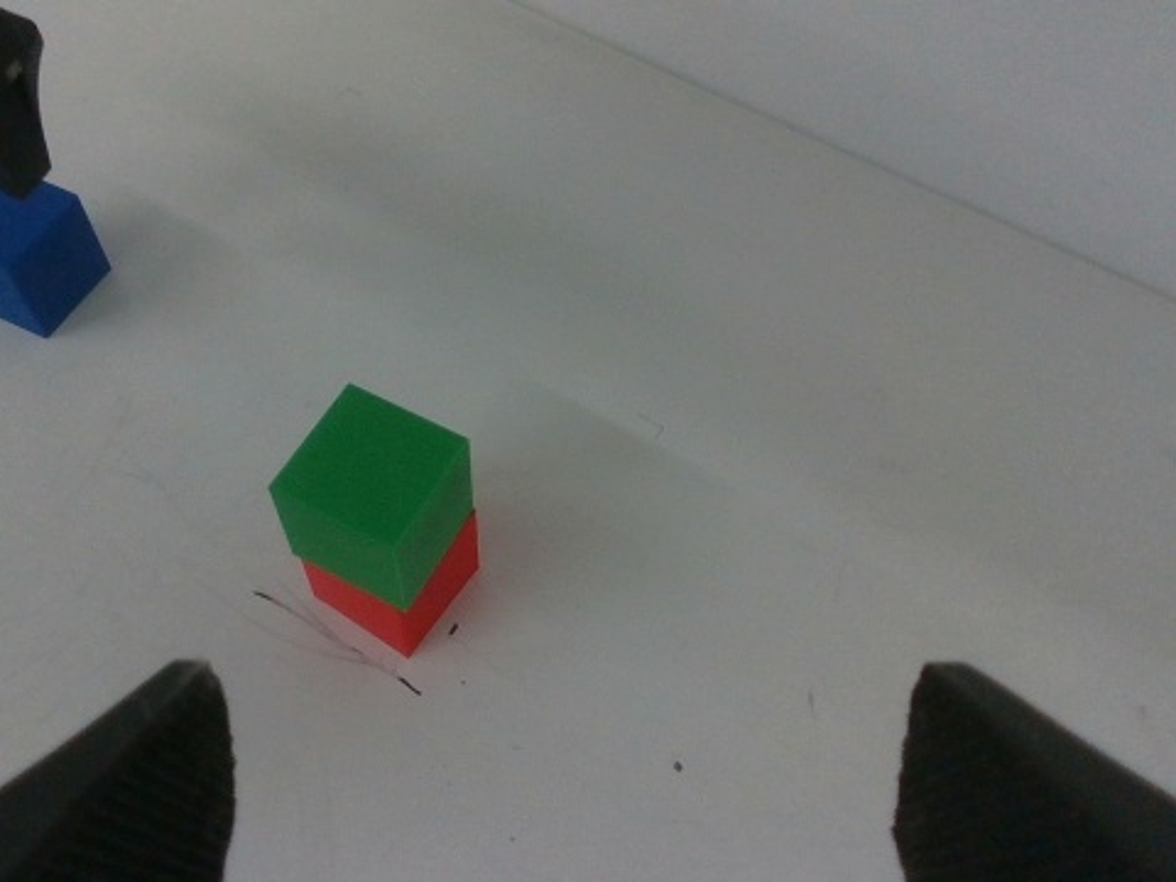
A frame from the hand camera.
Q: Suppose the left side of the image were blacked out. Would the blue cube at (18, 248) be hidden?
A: yes
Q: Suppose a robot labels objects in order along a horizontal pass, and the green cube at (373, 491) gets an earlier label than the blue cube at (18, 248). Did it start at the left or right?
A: right
